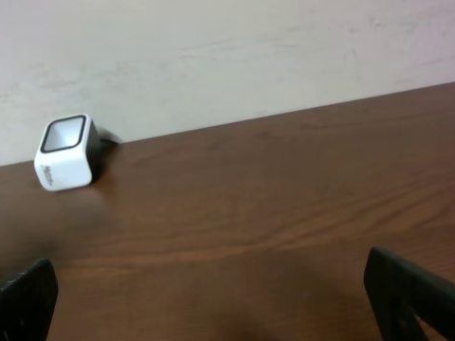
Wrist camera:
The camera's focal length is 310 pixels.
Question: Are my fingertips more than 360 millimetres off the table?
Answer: No

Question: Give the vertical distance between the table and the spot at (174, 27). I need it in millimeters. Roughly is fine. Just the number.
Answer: 188

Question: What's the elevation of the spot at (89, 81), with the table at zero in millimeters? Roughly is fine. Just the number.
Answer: 130

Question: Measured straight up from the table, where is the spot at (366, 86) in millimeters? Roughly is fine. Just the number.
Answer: 20

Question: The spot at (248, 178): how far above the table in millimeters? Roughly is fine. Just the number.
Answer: 0

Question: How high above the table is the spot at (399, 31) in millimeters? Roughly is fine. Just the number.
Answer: 106

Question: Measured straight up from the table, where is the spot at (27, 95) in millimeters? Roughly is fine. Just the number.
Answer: 128

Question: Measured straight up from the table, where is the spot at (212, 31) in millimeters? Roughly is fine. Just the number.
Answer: 168

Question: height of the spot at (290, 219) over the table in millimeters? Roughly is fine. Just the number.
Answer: 0

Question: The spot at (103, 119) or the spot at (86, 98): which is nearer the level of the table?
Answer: spot at (103, 119)

